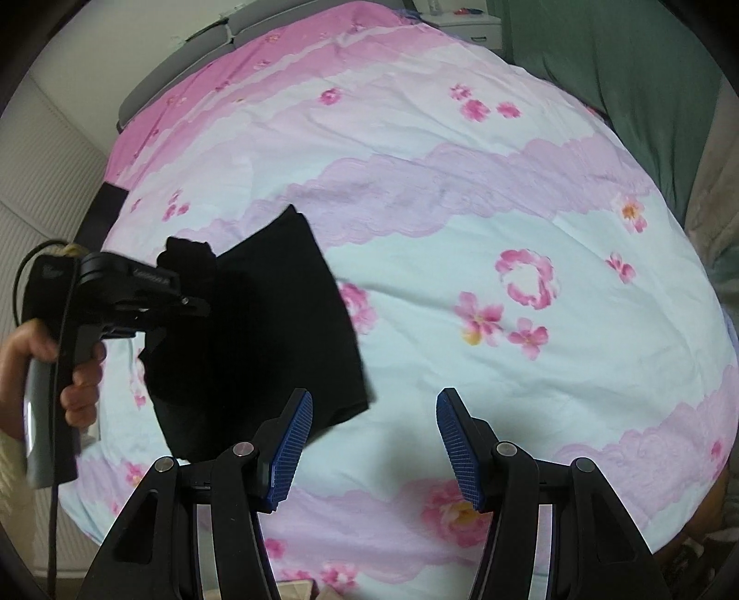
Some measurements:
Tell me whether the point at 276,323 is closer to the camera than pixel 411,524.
No
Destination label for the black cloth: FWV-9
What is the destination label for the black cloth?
FWV-9
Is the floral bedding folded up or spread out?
The floral bedding is spread out across the bed.
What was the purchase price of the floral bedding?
The photo cannot show that.
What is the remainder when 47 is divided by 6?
The remainder when 47 is divided by 6 is 5.
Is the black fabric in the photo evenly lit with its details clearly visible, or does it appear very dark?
Very dark, with little detail
